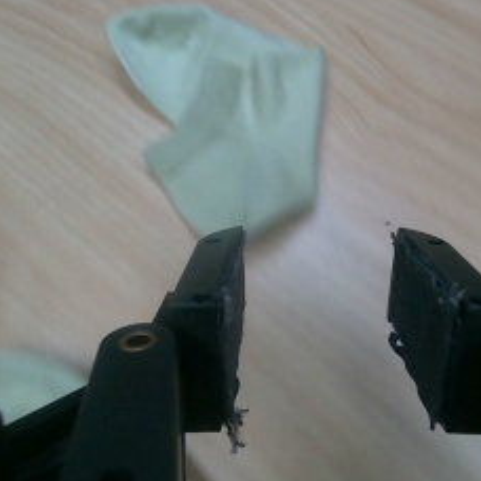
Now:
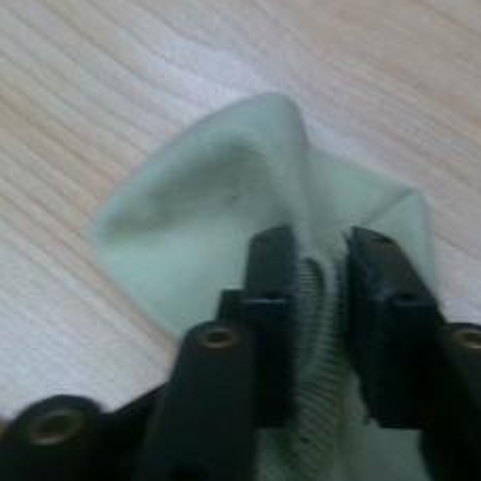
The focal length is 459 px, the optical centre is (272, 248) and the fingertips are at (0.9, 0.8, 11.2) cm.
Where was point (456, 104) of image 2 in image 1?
[434, 211]
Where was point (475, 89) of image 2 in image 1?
[448, 203]
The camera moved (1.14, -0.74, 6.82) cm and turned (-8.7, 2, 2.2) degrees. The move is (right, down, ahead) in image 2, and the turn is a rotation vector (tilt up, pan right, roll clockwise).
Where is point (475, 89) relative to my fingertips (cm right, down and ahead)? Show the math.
Match in image 1: (448, 203)
Lens distortion: small
Without the rotation = (448, 203) rotated by (8.7, -2, -2.2) degrees = (431, 125)
Shift in x = 431 − 475 = -44 px
Pixels from centre = 431 − 272 = 159 px
Depth = (focal length × move right − pixels from centre × move ahead) ÷ shift = (459 × 1.14 − 159 × 6.82) ÷ (-44) = (523.26 − 1084.38) ÷ (-44) = -561.12 ÷ (-44) = 12.8 cm
Right of the camera = (x − centre x) × depth ÷ focal length = (475 − 272) × 12.8 ÷ 459 = 5.7 cm
Down from the camera = (y − centre y) × depth ÷ focal length = (89 − 248) × 12.8 ÷ 459 = -4.4 cm
From the fingertips = (right, down, depth) − fingertips = (5.7, -4.4, 12.8) − (0.9, 0.8, 11.2) = (4.8, -5.2, 1.6) cm
Would the fingertips close on that exact spot? no
